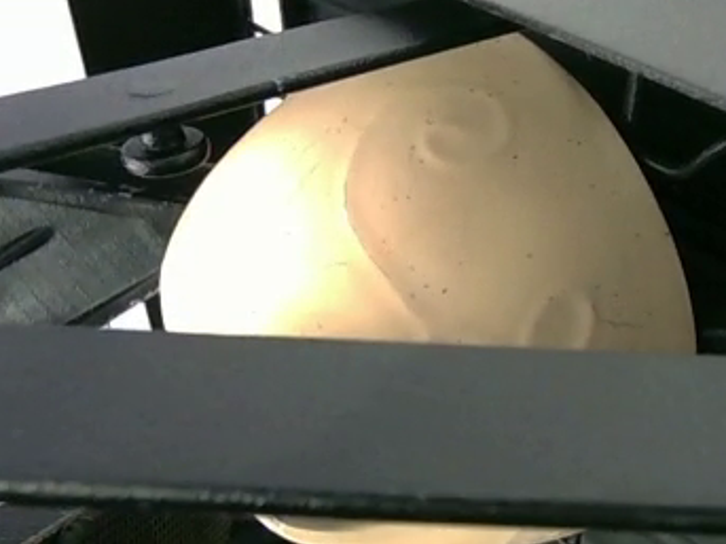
Depth-wise, which is further back, pixel x=710, y=81 or pixel x=41, y=183?
A: pixel x=710, y=81 B: pixel x=41, y=183
Answer:
B
Report the depth value at pixel x=597, y=20.
A: 168 mm B: 39 mm C: 81 mm
Answer:
C
Could you check if pixel x=553, y=371 is closer to the camera than 100 mm?
A: Yes B: No
Answer:
A
